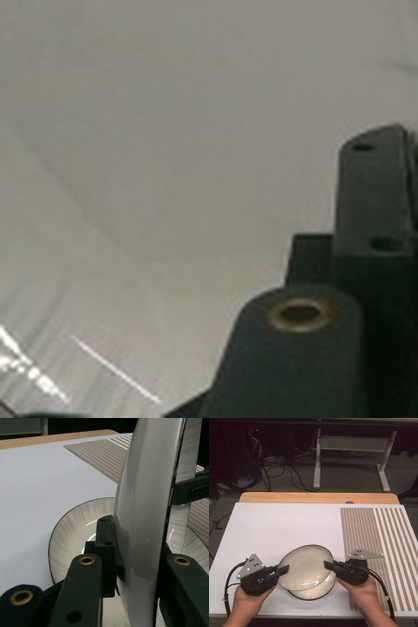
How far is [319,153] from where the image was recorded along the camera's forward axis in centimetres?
12.9

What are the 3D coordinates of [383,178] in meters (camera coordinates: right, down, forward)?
(0.020, -0.004, 0.090)

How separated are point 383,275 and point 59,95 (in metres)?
0.120

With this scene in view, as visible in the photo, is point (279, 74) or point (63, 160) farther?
point (63, 160)

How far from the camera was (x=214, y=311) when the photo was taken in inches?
6.72

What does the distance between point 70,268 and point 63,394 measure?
29 millimetres

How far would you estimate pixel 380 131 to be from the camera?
10.5 cm

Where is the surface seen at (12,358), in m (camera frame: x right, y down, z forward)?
(-0.045, 0.035, 0.202)

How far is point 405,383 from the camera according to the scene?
76 mm

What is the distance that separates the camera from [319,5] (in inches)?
4.38

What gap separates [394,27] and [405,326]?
4.4cm

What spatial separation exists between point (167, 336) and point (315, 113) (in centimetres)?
7.6

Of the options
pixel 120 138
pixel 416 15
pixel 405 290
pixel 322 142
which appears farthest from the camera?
pixel 120 138

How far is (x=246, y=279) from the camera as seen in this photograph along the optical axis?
6.41 inches

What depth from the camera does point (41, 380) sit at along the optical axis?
198 mm

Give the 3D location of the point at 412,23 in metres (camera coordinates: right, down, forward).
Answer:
(0.026, -0.024, 0.097)

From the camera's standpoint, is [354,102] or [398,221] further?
[354,102]

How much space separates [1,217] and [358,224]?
0.136m

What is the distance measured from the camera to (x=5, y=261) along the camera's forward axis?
7.98 inches

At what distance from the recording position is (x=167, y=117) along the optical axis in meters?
0.161

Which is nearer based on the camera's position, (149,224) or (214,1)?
(214,1)

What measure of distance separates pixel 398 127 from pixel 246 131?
4.3 cm

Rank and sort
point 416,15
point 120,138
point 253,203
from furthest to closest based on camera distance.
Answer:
point 120,138 > point 253,203 > point 416,15
